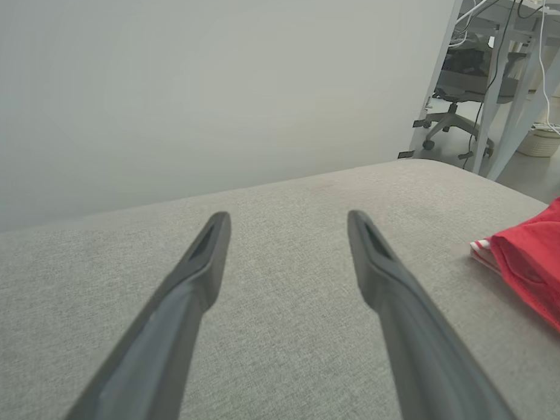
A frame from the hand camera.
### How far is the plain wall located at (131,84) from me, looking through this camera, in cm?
41.9 centimetres, roughly.

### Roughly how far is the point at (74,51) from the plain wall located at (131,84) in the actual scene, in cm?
Around 7.7 centimetres.

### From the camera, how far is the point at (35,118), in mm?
About 384 millimetres from the camera.

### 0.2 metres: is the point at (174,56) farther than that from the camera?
yes

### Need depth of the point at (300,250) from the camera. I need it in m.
Roughly 0.289 metres.

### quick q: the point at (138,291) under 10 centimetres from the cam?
no

